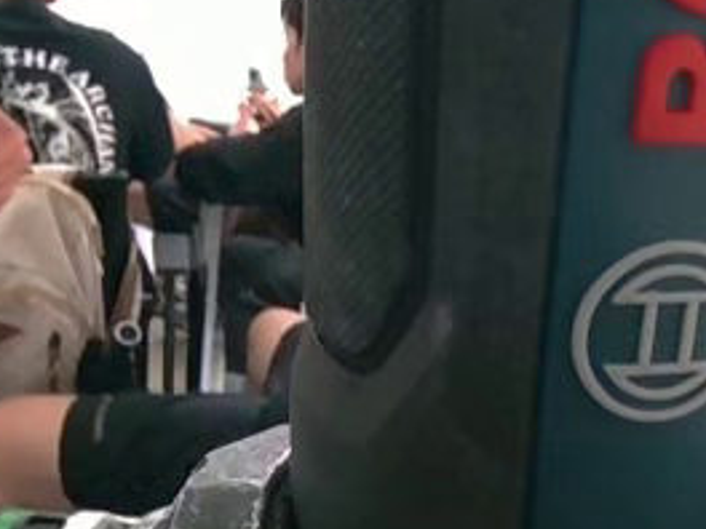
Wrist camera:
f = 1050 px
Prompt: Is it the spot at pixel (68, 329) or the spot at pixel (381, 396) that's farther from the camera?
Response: spot at pixel (68, 329)

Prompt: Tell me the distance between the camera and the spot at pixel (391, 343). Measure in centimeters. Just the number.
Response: 6.4

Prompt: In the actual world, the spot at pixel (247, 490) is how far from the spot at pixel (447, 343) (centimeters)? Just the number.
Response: 2.1

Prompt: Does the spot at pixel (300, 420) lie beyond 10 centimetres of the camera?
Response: No.

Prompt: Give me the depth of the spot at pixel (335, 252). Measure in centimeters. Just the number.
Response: 6.6

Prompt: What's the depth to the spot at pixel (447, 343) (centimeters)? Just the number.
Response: 6.2

